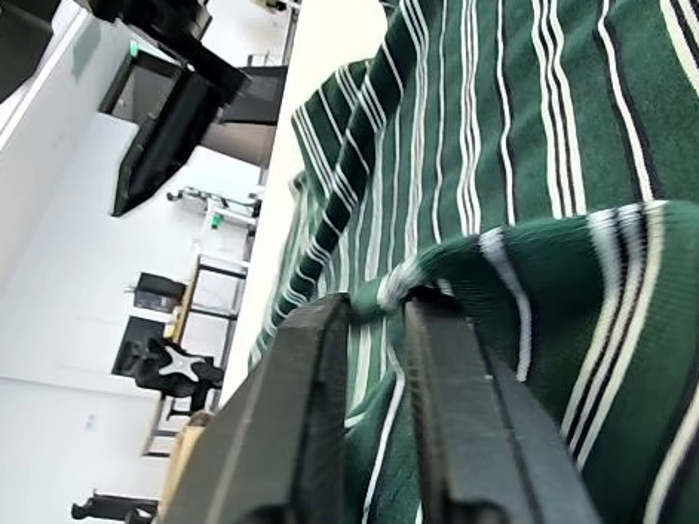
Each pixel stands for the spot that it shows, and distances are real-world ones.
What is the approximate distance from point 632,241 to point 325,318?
0.06 metres

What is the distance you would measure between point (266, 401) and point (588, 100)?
0.376ft

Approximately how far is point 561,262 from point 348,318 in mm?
44

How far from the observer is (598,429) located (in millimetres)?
75

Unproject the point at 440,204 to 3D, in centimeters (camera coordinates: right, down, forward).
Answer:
(3.6, -2.3, 17.7)

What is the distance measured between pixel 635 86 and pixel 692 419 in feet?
0.26

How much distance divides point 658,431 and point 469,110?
13.9cm

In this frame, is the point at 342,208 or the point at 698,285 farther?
the point at 342,208

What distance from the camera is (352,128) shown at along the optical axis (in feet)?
0.93

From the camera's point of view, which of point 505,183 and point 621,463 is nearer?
point 621,463

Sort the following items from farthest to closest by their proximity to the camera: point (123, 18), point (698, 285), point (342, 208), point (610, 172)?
point (342, 208) > point (123, 18) > point (610, 172) > point (698, 285)

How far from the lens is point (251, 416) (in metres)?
0.06

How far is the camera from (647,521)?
0.223 ft

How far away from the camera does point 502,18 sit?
0.18 metres

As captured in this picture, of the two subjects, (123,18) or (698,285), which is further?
(123,18)

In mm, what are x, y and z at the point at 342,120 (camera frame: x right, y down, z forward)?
(-5, -96, 311)

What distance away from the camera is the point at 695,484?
0.06 metres

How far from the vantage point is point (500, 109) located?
15.9 cm

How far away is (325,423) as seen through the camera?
6.5cm

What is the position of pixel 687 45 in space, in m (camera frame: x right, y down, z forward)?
(0.074, -0.047, 0.099)

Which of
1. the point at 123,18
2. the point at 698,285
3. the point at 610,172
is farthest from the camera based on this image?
the point at 123,18

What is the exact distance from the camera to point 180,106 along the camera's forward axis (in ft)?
0.77

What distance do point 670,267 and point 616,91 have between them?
0.204ft
